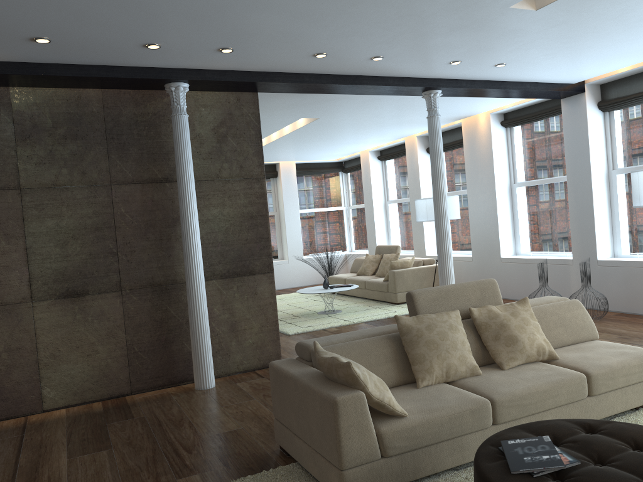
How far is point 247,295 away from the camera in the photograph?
578cm

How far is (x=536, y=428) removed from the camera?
2.78 m

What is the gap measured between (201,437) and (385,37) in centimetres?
352

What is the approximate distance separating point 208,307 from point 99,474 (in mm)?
2232

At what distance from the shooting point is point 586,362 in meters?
3.74

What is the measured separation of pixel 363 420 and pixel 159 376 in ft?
10.3

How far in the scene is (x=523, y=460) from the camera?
2.40 m

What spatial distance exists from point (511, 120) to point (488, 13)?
4.77 m

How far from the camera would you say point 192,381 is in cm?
554

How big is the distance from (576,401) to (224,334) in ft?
11.1

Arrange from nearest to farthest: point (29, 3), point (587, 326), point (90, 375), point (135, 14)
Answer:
point (29, 3) → point (135, 14) → point (587, 326) → point (90, 375)

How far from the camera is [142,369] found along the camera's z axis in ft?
17.5

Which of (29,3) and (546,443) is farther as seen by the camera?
(29,3)

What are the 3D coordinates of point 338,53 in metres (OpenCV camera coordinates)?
(0.16, -1.70, 5.04)

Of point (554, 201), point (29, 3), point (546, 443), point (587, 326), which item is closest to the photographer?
point (546, 443)

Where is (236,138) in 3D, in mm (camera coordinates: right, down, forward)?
(-879, -1060, 5751)

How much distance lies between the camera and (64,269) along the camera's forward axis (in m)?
5.06

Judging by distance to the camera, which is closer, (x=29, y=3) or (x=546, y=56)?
(x=29, y=3)

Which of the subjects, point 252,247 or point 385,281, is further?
point 385,281

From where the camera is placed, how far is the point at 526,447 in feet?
8.23

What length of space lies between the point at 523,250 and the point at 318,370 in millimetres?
6547

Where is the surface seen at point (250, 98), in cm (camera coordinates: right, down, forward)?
(-74, -149, 582)

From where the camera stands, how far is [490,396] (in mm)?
3273
